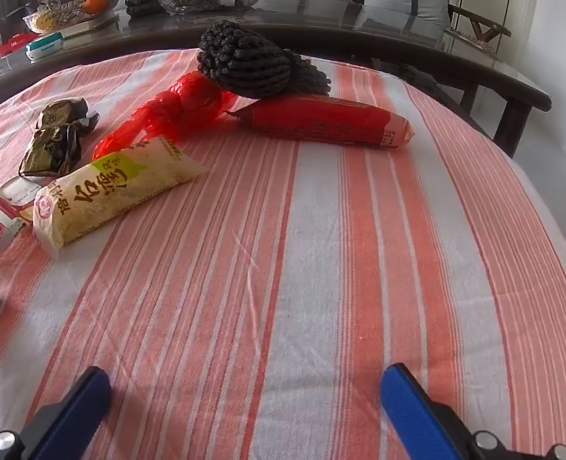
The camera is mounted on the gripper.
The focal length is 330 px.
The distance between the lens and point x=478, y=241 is 0.168 m.
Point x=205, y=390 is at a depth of 0.100 m.
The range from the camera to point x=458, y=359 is 0.115 m.
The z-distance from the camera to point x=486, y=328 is 0.127 m.
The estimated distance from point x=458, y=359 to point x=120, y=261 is 0.156 m.
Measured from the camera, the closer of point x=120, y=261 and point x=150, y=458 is point x=150, y=458.
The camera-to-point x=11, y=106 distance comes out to 0.291 m.
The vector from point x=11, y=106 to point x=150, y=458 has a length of 0.441 m.
